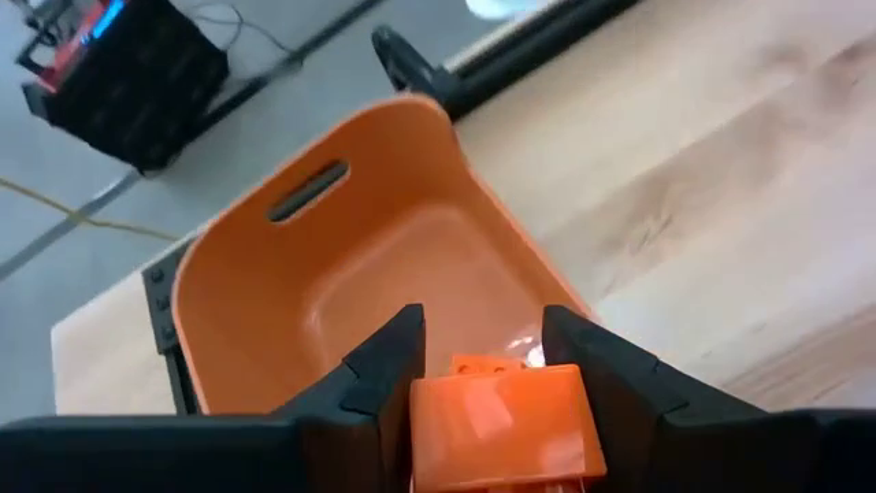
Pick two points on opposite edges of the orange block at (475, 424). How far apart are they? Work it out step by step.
Actual size ≈ 3.1 cm
Edge pixels: (411, 424), (594, 424)
Size in pixels = 594 - 411 = 183 px
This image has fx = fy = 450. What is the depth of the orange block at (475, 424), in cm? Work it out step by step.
Distance from the camera = focal length × actual size / size in pixels = 450 × 3.1 / 183 = 7.6 cm
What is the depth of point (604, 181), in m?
0.234
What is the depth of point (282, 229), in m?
0.216
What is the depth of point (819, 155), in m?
0.206
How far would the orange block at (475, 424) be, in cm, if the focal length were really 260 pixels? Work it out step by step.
Distance from the camera = focal length × actual size / size in pixels = 260 × 3.1 / 183 = 4.4 cm
